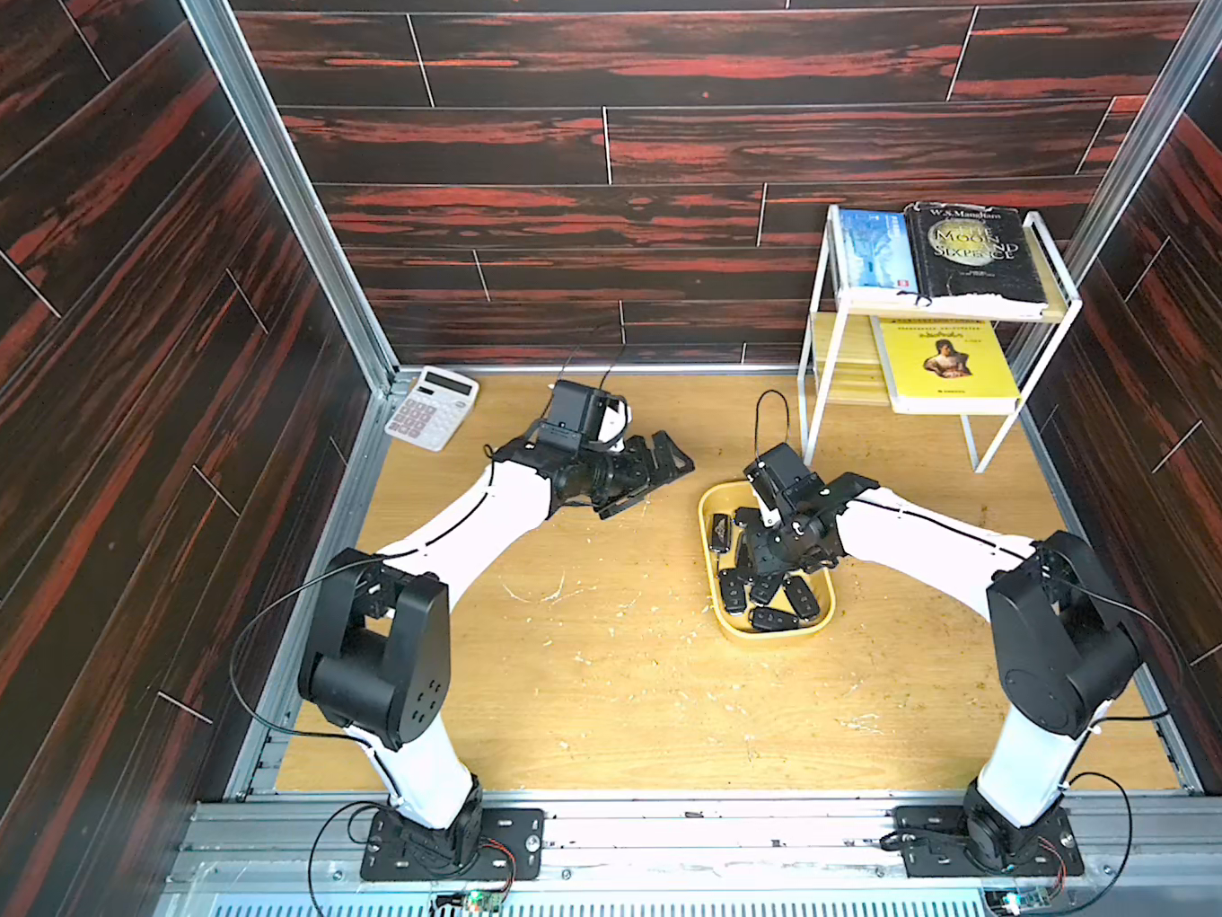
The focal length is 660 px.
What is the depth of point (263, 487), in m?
0.911
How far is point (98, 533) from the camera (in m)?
0.638
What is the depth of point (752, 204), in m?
0.984
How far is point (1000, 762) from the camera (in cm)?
61.7
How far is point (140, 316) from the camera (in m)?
0.695
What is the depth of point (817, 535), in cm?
67.6
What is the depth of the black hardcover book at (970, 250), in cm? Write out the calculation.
Endpoints: (909, 252), (1031, 249)
True size ≈ 16.0 cm
Size in the image = √((1031 - 909)² + (252 - 249)²) = 122 px
Depth = focal length × true size / size in the image = 660 × 16.0 / 122 = 86.6 cm
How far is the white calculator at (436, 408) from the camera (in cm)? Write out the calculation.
Endpoints: (414, 444), (458, 372)
True size ≈ 14.8 cm
Size in the image = √((458 - 414)² + (444 - 372)²) = 84 px
Depth = focal length × true size / size in the image = 660 × 14.8 / 84 = 116.3 cm
